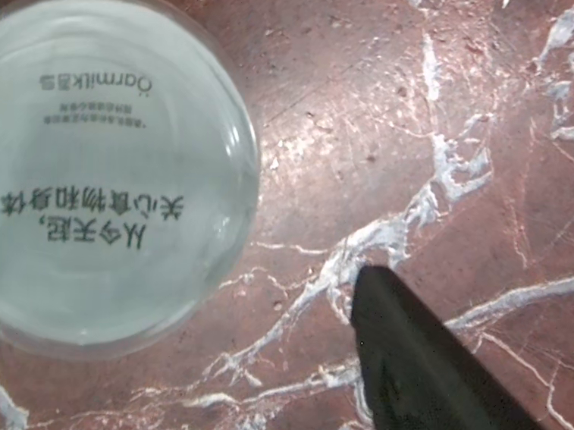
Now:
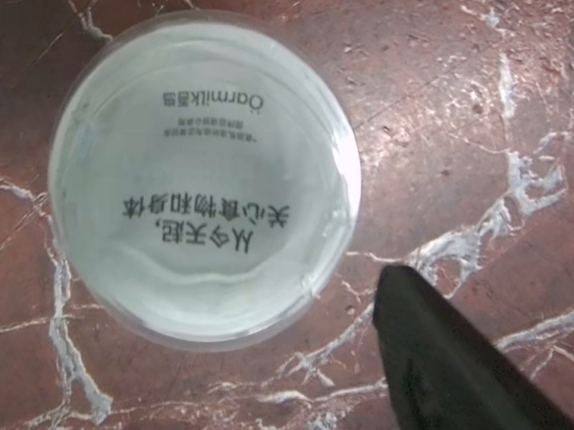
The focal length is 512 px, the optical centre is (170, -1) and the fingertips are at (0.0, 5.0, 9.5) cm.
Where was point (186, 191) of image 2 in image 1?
[72, 183]
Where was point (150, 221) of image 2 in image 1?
[33, 219]
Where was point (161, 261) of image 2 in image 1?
[48, 261]
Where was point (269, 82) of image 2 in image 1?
[158, 62]
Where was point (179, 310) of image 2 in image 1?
[70, 314]
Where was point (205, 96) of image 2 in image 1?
[89, 79]
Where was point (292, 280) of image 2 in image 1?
[190, 275]
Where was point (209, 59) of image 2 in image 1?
[92, 37]
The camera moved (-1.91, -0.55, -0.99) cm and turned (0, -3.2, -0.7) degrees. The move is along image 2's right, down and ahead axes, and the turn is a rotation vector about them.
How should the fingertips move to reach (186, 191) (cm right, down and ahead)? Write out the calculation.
In image 1: (72, 183)
Lens distortion: small
Corrected for the turn = (72, 183) rotated by (0, 3.2, 0.7) degrees = (99, 180)
Disparity in x = 99 − 186 = -87 px
Pixels from centre = 99 − 170 = -71 px
Depth = (focal length × move right − pixels from centre × move ahead) ÷ disparity = (512 × (-1.91) − (-71) × (-0.99)) ÷ (-87) = (-977.92 − 70.29) ÷ (-87) = -1048.21 ÷ (-87) = 12.0 cm
Right of the camera ≈ 0.4 cm
Down from the camera ≈ 4.3 cm
Offset = (right, down, depth) − fingertips = (0.4, 4.3, 12.0) − (0.0, 5.0, 9.5) = (0.4, -0.7, 2.5) cm
Would the fingertips close on that exact spot? no
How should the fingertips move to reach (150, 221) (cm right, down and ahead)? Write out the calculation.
In image 1: (33, 219)
Lens distortion: small
Corrected for the turn = (33, 219) rotated by (0, 3.2, 0.7) degrees = (61, 215)
Disparity in x = 61 − 150 = -89 px
Pixels from centre = 61 − 170 = -109 px
Depth = (focal length × move right − pixels from centre × move ahead) ÷ disparity = (512 × (-1.91) − (-109) × (-0.99)) ÷ (-89) = (-977.92 − 107.91) ÷ (-89) = -1085.83 ÷ (-89) = 12.2 cm
Right of the camera ≈ -0.5 cm
Down from the camera ≈ 5.0 cm
Offset = (right, down, depth) − fingertips = (-0.5, 5.0, 12.2) − (0.0, 5.0, 9.5) = (-0.5, 0.0, 2.7) cm
Would the fingertips close on that exact spot? no
